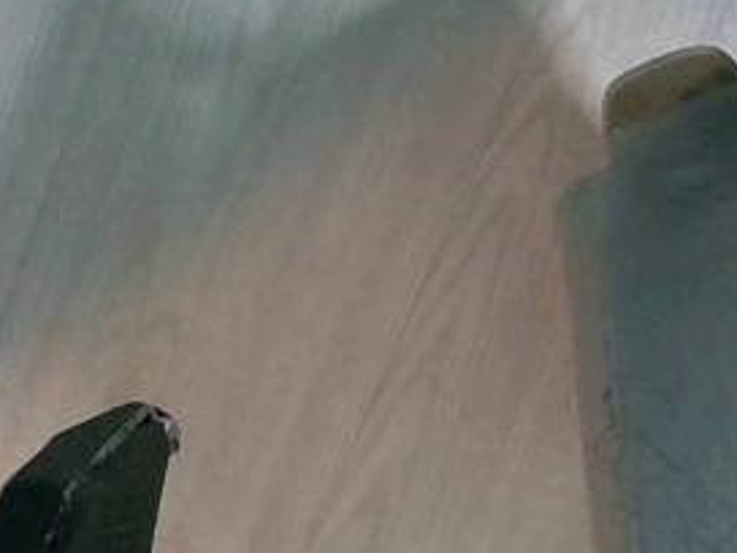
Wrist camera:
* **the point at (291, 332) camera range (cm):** 49.5
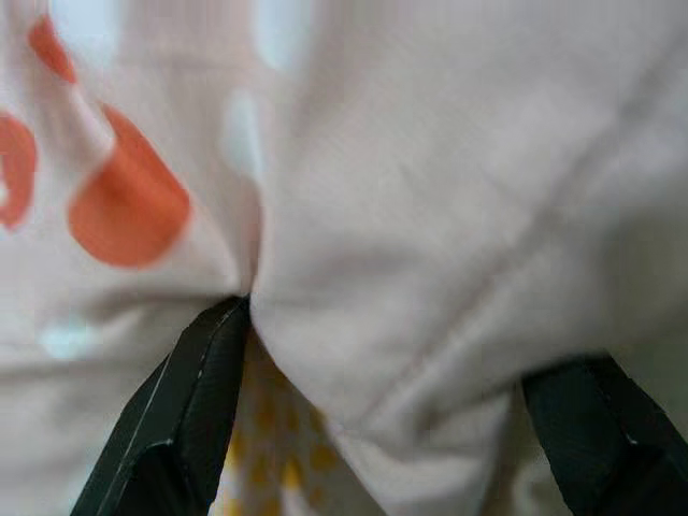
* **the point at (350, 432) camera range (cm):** 9.1
